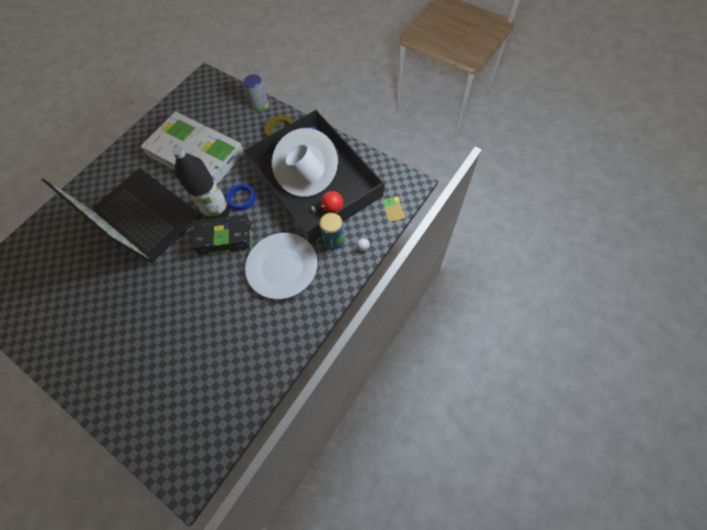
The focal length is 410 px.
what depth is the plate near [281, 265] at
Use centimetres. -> 130cm
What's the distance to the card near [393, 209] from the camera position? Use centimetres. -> 137cm
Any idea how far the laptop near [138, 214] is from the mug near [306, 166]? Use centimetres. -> 61cm
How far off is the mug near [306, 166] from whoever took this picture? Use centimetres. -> 129cm
